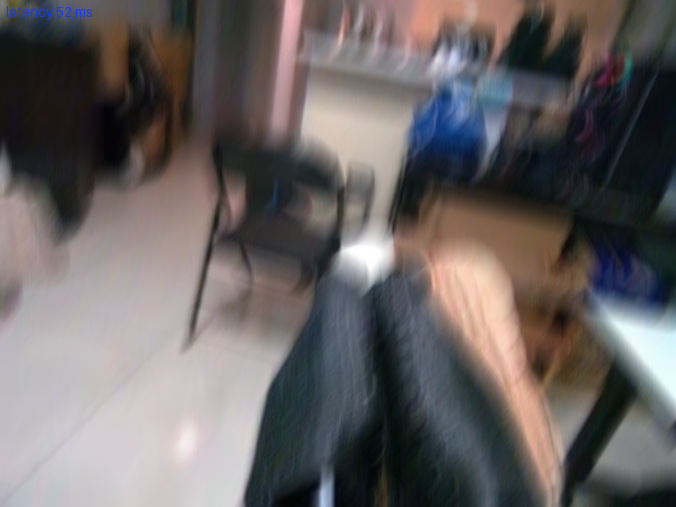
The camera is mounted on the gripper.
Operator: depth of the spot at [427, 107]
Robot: 169.7cm.
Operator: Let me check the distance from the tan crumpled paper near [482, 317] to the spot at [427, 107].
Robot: 172.1cm.
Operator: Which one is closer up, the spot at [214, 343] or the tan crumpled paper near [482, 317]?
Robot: The tan crumpled paper near [482, 317].
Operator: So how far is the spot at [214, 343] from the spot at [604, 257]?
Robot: 127.9cm.
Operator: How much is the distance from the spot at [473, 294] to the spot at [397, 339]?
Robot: 4.5cm.
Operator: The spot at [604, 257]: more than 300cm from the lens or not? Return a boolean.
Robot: False
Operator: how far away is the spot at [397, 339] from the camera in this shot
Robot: 7.3cm.
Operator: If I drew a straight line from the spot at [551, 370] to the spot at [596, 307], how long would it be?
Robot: 75.0cm.
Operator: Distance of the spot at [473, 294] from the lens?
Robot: 11.1cm.
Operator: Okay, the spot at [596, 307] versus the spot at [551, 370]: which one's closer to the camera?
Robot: The spot at [596, 307].
